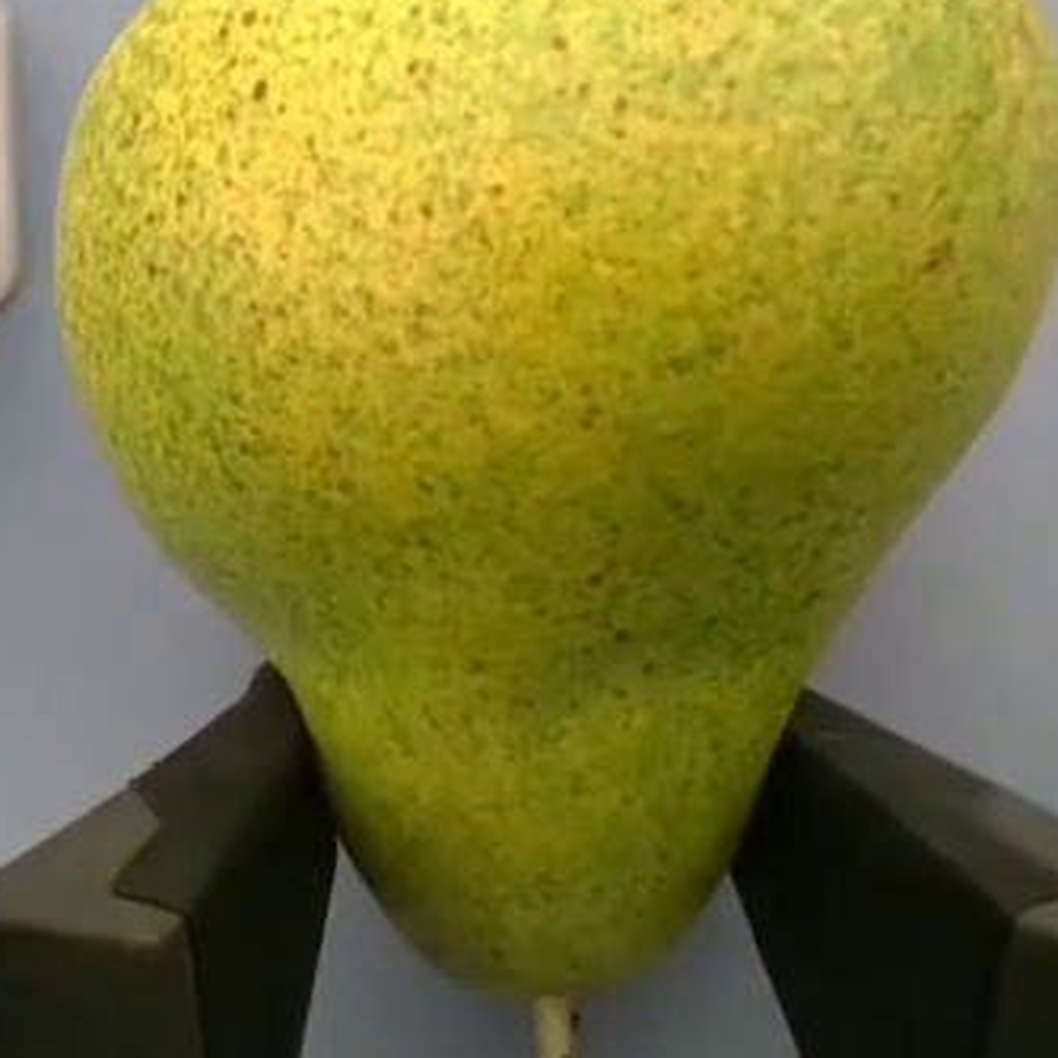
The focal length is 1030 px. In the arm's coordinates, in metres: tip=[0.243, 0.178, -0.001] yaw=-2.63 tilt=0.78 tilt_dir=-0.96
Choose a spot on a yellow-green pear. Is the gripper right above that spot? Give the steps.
Yellow-green pear: pixel (573, 430)
Going straight down, the gripper lands at: (516, 713)
Offset right in the picture ≈ 0.005 m
Offset up in the picture ≈ 0.003 m
Picture right, in the arm's axes = (cos(yaw), sin(yaw)) = (cos(-2.63), sin(-2.63)) = (-0.872, -0.490)
Picture up, in the arm's axes = (-sin(yaw), cos(yaw)) = (0.490, -0.872)
Move = offset right × picture right + offset up × picture up = 0.005 × (-0.872, -0.490) + 0.003 × (0.490, -0.872) = (-0.003, -0.005) m
Goal = tip + move = (0.243, 0.178) + (-0.003, -0.005) = (0.240, 0.173) m
Distance to move = √((-0.003)² + (-0.005)²) = 0.006 m
Lined up (within 0.02 m)? 0.006 < 0.02, so yes
